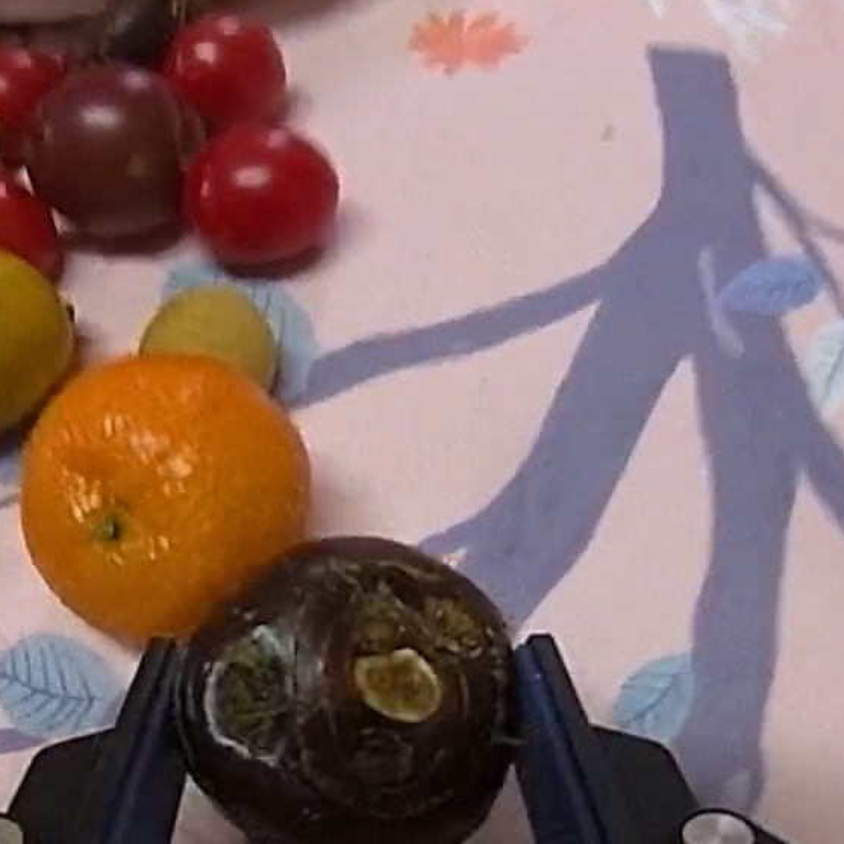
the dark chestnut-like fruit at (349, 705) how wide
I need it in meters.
0.041

